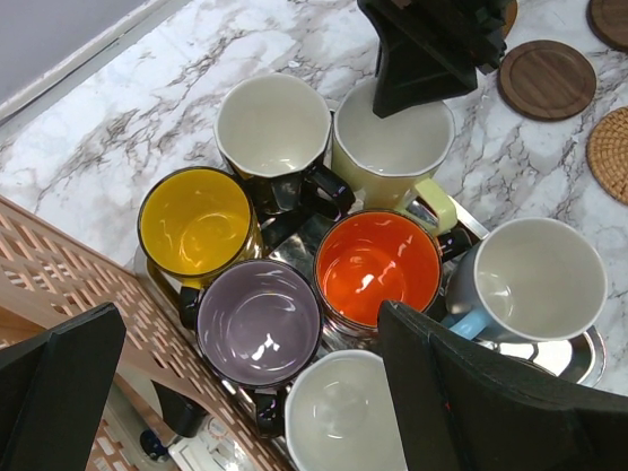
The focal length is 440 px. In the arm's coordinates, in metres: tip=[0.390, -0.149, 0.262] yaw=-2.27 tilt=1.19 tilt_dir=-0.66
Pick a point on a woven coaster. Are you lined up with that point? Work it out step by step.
Woven coaster: pixel (609, 137)
Spot straight below the gripper: (285, 364)
Error right in the image ≈ 0.303 m
Error up in the image ≈ 0.199 m
Image right, in the arm's axes = (cos(yaw), sin(yaw)) = (cos(-2.27), sin(-2.27)) = (-0.644, -0.765)
Image up, in the arm's axes = (-sin(yaw), cos(yaw)) = (0.765, -0.644)
Move = error right * image right + error up * image up = 0.303 * (-0.644, -0.765) + 0.199 * (0.765, -0.644) = (-0.043, -0.360) m
New position = tip + move = (0.390, -0.149) + (-0.043, -0.360) = (0.347, -0.509) m
Distance to move = sqrt((-0.043)^2 + (-0.360)^2) = 0.363 m
Lined up (within 0.02 m)? 0.363 >= 0.02, so no
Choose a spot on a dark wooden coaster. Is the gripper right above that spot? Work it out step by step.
Dark wooden coaster: pixel (546, 80)
Spot straight below the gripper: (285, 364)
Error right in the image ≈ 0.258 m
Error up in the image ≈ 0.262 m
Image right, in the arm's axes = (cos(yaw), sin(yaw)) = (cos(-2.27), sin(-2.27)) = (-0.644, -0.765)
Image up, in the arm's axes = (-sin(yaw), cos(yaw)) = (0.765, -0.644)
Move = error right * image right + error up * image up = 0.258 * (-0.644, -0.765) + 0.262 * (0.765, -0.644) = (0.034, -0.366) m
New position = tip + move = (0.390, -0.149) + (0.034, -0.366) = (0.424, -0.515) m
Distance to move = sqrt(0.034^2 + (-0.366)^2) = 0.368 m
Lined up (within 0.02 m)? 0.368 >= 0.02, so no
